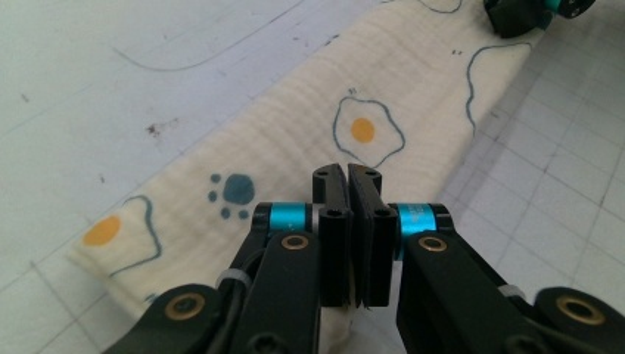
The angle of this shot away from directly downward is 29 degrees.
